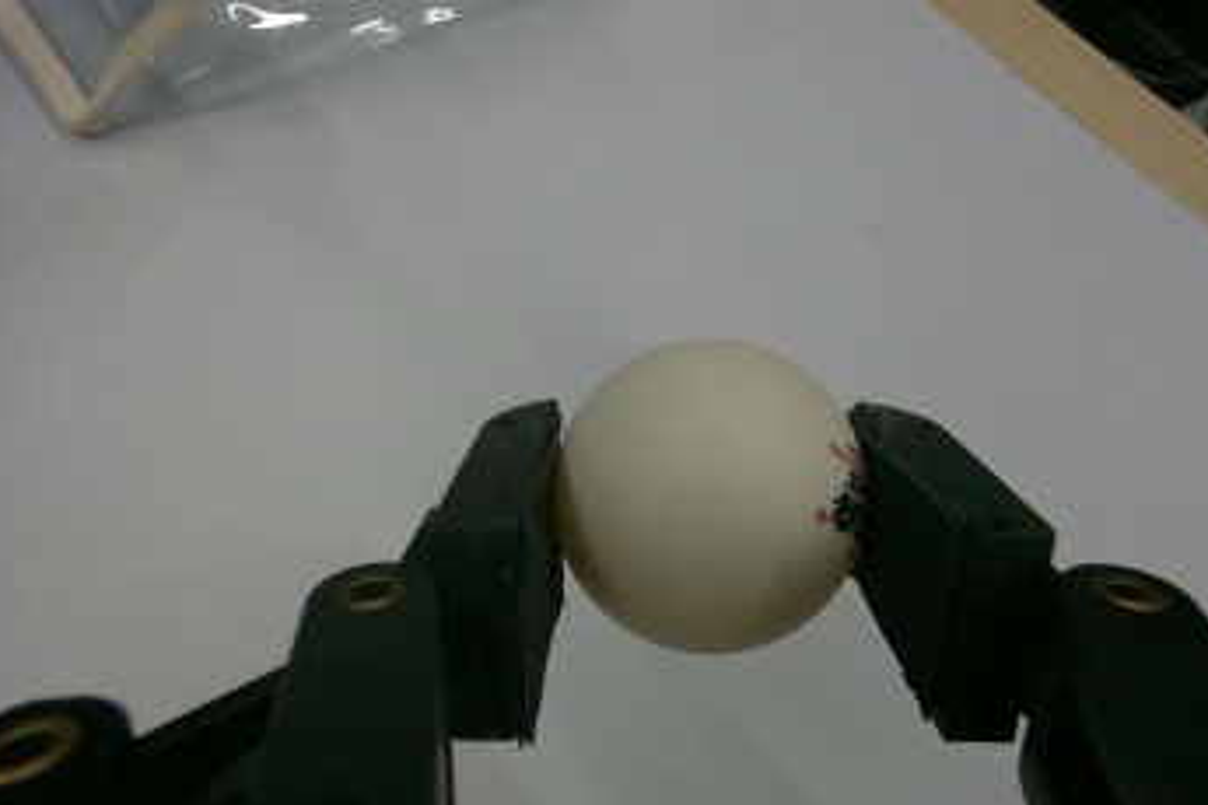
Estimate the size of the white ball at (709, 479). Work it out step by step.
Real size ≈ 3.7 cm
Edges: (709, 341), (709, 649)
Size in the image = 649 - 341 = 308 px
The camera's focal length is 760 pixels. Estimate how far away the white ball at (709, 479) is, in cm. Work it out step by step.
Distance from the camera = focal length · real size / size in the image = 760 · 3.7 / 308 = 9.1 cm
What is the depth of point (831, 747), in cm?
20.5
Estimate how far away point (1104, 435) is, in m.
0.266
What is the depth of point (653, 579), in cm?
8.4
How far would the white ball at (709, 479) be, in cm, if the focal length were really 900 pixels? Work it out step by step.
Distance from the camera = focal length · real size / size in the image = 900 · 3.7 / 308 = 10.8 cm
